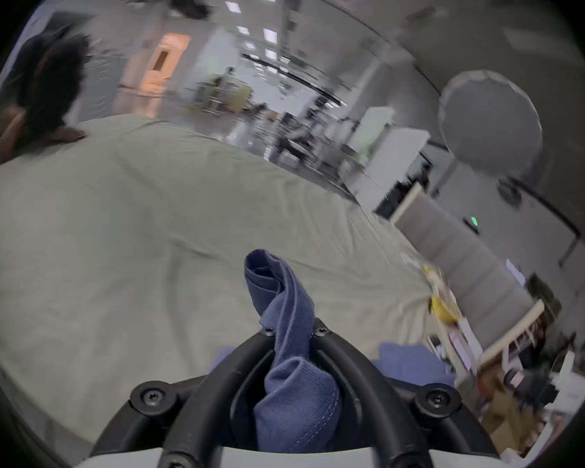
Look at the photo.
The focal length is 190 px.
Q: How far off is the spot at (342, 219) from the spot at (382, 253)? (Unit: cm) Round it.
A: Looks like 23 centimeters.
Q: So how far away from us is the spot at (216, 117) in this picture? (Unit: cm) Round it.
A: Looks like 460 centimeters.
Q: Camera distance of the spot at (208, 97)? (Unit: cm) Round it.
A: 457 centimeters, roughly.
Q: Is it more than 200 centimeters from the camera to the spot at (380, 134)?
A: Yes.
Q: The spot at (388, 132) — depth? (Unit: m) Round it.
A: 3.36 meters, roughly.
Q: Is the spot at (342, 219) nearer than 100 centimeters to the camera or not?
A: Yes.
